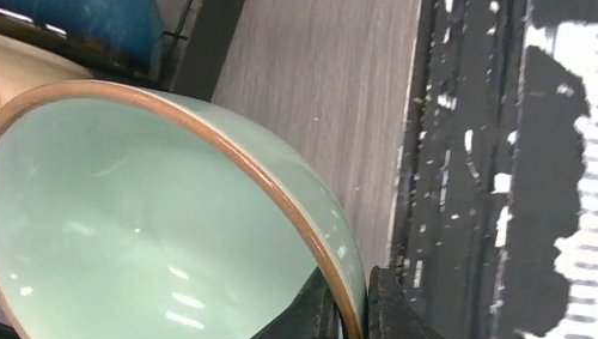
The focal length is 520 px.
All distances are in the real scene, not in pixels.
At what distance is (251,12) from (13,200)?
0.793 feet

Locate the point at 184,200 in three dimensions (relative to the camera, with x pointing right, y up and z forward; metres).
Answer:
(-0.036, -0.010, 0.170)

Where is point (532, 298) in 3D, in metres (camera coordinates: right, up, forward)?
(0.142, -0.078, 0.295)

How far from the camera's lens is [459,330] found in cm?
30.2

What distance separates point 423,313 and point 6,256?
0.754ft

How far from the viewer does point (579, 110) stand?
0.304 meters

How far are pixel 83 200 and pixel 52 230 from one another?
0.013 metres

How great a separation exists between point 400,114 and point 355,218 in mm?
73

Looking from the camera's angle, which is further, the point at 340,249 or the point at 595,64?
the point at 595,64

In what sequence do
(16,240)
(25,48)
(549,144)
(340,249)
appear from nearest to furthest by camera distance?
1. (340,249)
2. (16,240)
3. (25,48)
4. (549,144)

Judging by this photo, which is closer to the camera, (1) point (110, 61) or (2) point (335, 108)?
(1) point (110, 61)

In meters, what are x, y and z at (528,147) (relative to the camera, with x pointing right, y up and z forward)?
(0.142, 0.014, 0.308)

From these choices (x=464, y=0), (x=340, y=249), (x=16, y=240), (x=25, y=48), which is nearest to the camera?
(x=340, y=249)

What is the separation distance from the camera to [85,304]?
17.3 centimetres

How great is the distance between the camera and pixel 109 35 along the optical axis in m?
0.269

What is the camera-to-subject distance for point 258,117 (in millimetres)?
350

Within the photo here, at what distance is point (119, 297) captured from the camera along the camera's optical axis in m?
0.177

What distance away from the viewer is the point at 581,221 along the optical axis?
29.6 cm

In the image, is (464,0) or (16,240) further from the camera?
(464,0)

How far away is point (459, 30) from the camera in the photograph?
0.330 meters

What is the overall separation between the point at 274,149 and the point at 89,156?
0.063 m

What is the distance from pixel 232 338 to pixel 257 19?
0.242 meters

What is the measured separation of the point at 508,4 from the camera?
32.6cm
